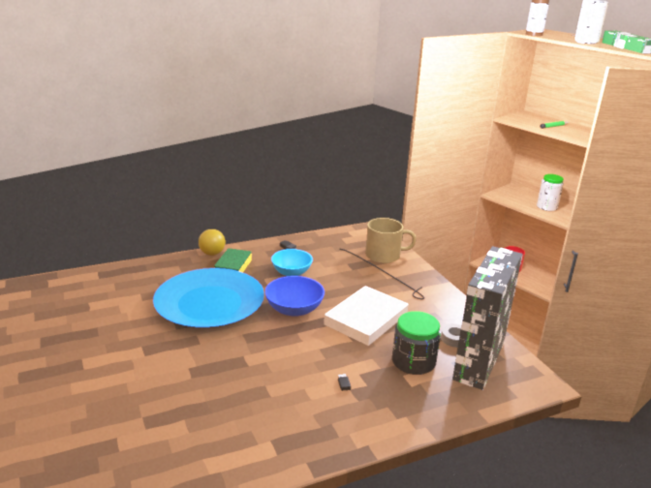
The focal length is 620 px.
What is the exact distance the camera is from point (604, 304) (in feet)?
6.821

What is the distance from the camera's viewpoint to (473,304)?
1.095m

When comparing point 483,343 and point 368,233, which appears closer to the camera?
point 483,343

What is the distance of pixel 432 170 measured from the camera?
2.328m

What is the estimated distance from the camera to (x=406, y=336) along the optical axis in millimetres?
1159

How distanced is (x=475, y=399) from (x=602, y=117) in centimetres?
106.5

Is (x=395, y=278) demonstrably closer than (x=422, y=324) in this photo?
No

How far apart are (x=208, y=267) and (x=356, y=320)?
430 millimetres

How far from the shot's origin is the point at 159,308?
4.346 feet

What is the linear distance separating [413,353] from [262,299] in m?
0.376

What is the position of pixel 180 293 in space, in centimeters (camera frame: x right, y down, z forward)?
(-32.8, 11.3, 140.5)

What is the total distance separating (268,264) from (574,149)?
1.468 metres

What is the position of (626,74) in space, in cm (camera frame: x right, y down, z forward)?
(84.5, -47.8, 173.1)

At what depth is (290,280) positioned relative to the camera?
1416 millimetres

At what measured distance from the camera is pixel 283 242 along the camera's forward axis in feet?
5.352

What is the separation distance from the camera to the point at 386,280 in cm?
150.5

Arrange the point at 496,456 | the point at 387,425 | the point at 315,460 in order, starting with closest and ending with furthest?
the point at 315,460 < the point at 387,425 < the point at 496,456
